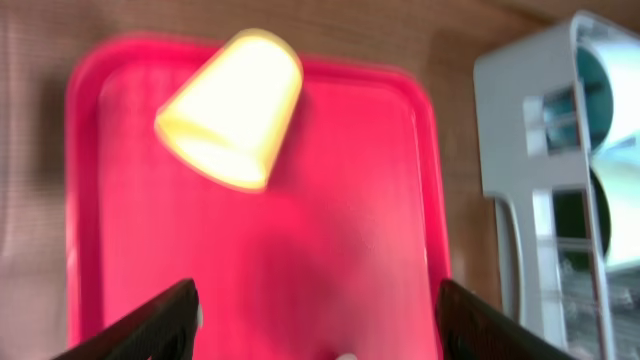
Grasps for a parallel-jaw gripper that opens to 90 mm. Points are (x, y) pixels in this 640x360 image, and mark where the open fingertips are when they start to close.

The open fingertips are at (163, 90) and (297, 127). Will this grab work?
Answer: Yes

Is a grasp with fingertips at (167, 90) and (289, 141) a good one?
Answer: Yes

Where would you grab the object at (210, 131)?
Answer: [[173, 72], [298, 134]]

